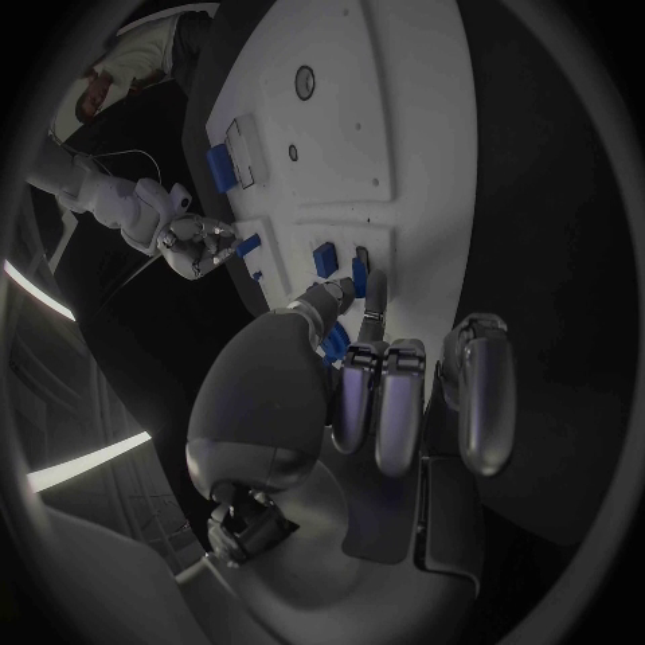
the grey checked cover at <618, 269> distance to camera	Not in the image.
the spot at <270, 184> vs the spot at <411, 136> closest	The spot at <411, 136>.
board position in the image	<337, 126>
